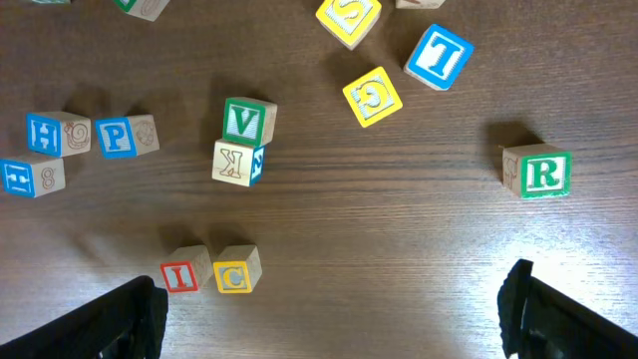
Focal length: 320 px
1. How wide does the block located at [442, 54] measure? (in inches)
1.2 inches
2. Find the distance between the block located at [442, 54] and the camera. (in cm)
20.3 centimetres
